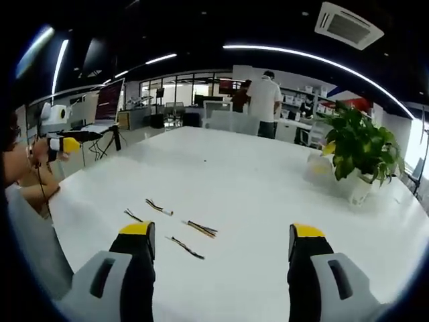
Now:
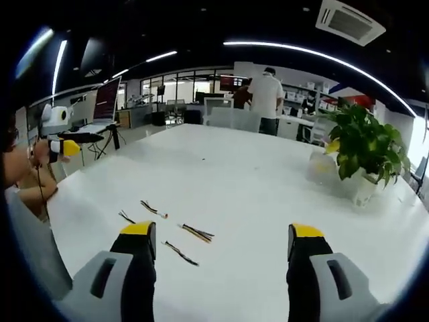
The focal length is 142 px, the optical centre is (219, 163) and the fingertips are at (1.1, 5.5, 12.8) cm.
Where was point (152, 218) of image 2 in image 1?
[157, 216]
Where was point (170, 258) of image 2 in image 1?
[176, 253]
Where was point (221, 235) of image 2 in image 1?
[224, 232]
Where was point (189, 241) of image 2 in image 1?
[194, 236]
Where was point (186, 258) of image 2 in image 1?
[191, 252]
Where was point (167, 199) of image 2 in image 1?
[171, 198]
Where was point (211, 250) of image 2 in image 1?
[216, 245]
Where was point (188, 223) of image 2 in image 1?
[192, 220]
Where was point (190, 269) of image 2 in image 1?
[195, 262]
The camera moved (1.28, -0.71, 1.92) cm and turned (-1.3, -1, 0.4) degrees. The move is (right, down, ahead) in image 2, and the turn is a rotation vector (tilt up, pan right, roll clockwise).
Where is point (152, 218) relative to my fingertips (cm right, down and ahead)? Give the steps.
Match in image 1: (157, 216)
Lens distortion: too large to triangulate
Estimated depth ≈ 27.8 cm
Right of the camera ≈ -15.0 cm
Down from the camera ≈ 12.3 cm
From the fingertips = (right, down, depth) − fingertips = (-15.0, 12.3, 27.8) − (1.1, 5.5, 12.8) = (-16.1, 6.8, 15.0) cm
Between the fingers? no
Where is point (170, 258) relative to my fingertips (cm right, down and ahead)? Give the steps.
Match in image 1: (176, 253)
Lens distortion: too large to triangulate
Estimated depth ≈ 19.9 cm
Right of the camera ≈ -8.6 cm
Down from the camera ≈ 16.7 cm
From the fingertips = (right, down, depth) − fingertips = (-8.6, 16.7, 19.9) − (1.1, 5.5, 12.8) = (-9.7, 11.2, 7.1) cm
Between the fingers? no
